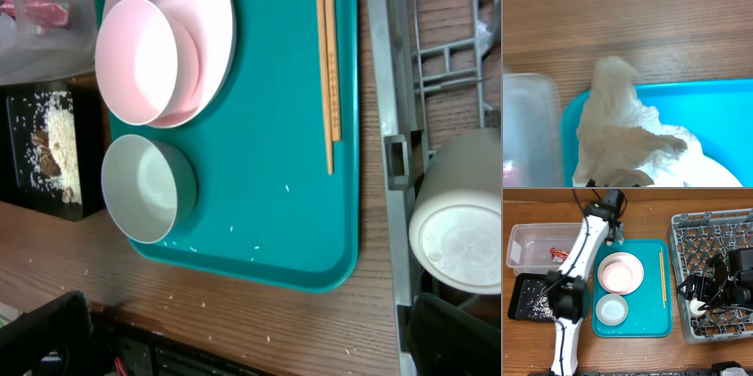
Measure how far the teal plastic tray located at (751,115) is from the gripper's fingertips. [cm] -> Approximately 17.5 centimetres
